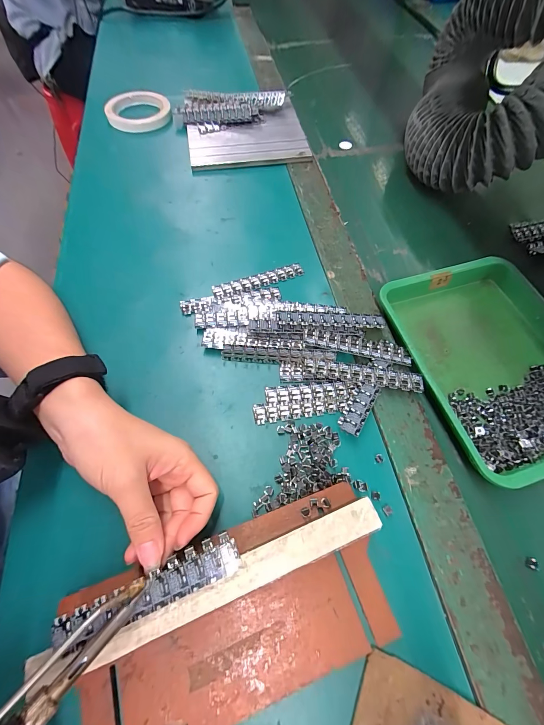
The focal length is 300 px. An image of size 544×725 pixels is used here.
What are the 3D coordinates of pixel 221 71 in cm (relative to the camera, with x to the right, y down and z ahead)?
(-10.3, -59.5, 61.0)

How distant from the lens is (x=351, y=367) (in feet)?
0.924

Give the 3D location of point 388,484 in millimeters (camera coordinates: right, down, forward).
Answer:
(97, 101, 246)

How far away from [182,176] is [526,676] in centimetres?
60.4

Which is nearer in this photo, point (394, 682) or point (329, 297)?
point (394, 682)

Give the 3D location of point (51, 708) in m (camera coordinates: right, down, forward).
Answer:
(-0.103, 0.161, 0.139)

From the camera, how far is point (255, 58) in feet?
1.986

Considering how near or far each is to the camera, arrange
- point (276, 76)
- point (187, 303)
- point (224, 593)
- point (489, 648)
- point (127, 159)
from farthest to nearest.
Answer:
point (276, 76)
point (127, 159)
point (187, 303)
point (489, 648)
point (224, 593)

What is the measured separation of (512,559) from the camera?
9.17 inches

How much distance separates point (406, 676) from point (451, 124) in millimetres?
547

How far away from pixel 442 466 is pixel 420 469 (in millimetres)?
20

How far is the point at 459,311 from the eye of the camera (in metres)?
0.335

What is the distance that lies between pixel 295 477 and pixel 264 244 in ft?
0.890

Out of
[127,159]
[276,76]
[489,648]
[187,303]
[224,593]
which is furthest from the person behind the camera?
[276,76]

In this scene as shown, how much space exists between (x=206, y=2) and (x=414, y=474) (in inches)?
39.74

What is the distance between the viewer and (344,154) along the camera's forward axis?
19.04 inches

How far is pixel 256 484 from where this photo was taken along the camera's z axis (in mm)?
247

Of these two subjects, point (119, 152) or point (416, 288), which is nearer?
point (416, 288)

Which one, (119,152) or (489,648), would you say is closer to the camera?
(489,648)

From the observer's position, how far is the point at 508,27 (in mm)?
373

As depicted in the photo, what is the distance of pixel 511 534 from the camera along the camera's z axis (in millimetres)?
240

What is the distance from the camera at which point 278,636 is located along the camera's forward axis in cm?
19.8

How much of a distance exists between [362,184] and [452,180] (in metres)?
0.151
